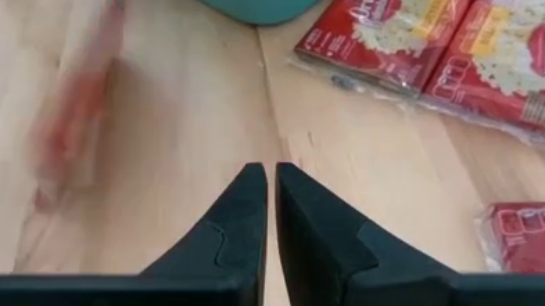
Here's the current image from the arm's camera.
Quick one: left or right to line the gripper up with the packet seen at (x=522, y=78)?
Right.
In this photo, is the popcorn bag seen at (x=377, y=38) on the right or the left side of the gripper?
Right.
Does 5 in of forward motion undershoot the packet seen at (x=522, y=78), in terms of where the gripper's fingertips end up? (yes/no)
Yes.
